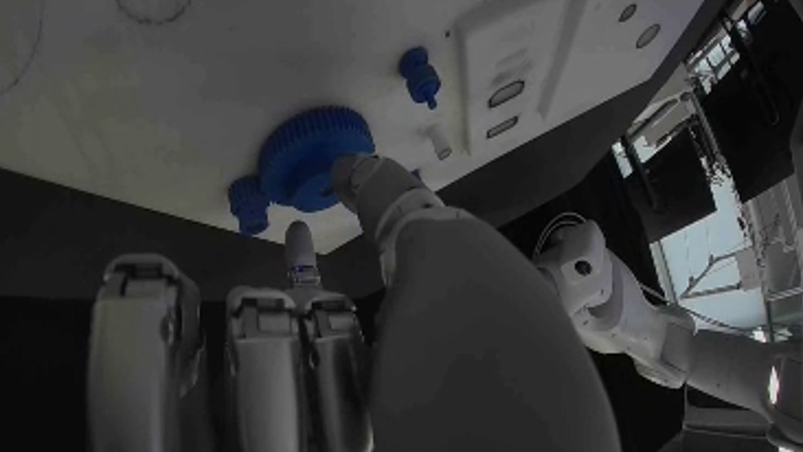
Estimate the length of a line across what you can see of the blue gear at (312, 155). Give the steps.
Real size ≈ 5.1 cm
Edges: (277, 203), (345, 111)
Apparent size = √((345 - 277)² + (203 - 111)²) = 114 px
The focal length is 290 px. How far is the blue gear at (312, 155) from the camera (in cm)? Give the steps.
Distance from the camera = focal length × real size / apparent size = 290 × 5.1 / 114 = 13.0 cm
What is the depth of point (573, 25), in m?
0.115
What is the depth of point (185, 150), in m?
0.106
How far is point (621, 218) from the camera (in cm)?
117.9
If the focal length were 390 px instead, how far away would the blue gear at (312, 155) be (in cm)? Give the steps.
Distance from the camera = focal length × real size / apparent size = 390 × 5.1 / 114 = 17.4 cm
